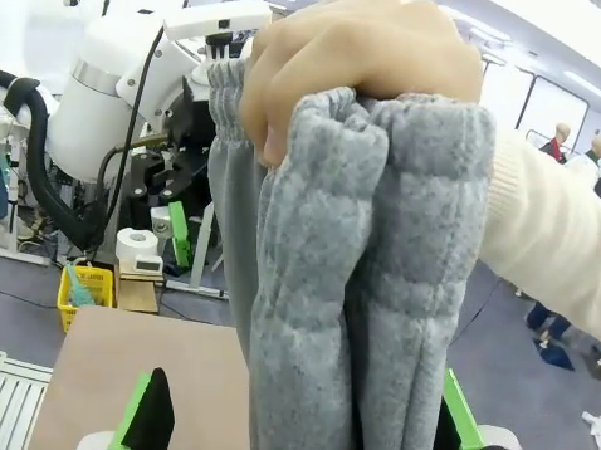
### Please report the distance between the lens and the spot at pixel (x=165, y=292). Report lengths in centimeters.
about 245 cm

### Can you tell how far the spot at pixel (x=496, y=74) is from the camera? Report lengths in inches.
about 217 in

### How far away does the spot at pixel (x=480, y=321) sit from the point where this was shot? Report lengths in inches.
about 122 in

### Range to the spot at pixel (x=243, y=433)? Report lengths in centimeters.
about 69 cm

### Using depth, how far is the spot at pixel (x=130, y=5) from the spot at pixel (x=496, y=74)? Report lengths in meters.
about 4.57 m

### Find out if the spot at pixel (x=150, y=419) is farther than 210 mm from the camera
no

